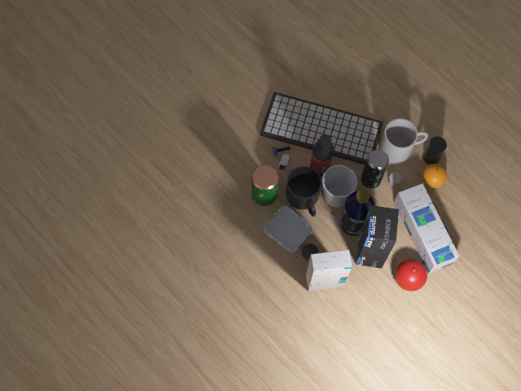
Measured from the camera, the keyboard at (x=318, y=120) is 2.13 m away.
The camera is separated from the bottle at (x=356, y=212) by 1.90 m.
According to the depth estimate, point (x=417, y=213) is 1.98 m from the camera.
